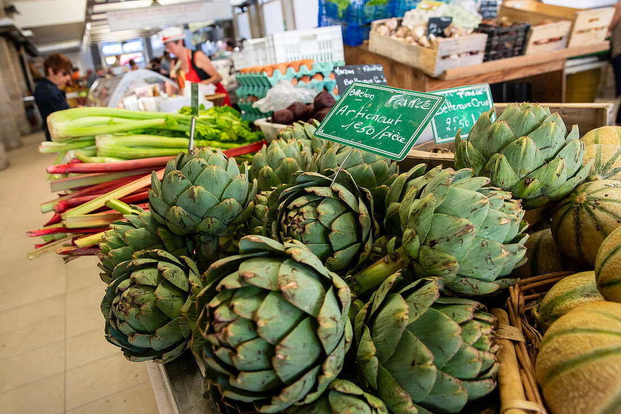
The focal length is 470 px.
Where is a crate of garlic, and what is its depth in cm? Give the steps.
Pixel: (426, 45)
Edge pixels: (368, 38), (484, 53)
Span in the image = √((484 − 368)² + (53 − 38)²) = 117 px
Physical span ≈ 42.3 cm
Depth = focal length × physical span / span in the image = 470 × 42.3 / 117 = 169.9 cm
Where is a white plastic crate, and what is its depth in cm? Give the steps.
Pixel: (292, 48)
Edge pixels: (231, 56), (342, 40)
Span in the image = √((342 − 231)² + (56 − 40)²) = 112 px
Physical span ≈ 42.8 cm
Depth = focal length × physical span / span in the image = 470 × 42.8 / 112 = 179.6 cm
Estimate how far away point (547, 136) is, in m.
0.732
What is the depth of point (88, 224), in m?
1.128
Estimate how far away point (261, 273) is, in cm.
59.0
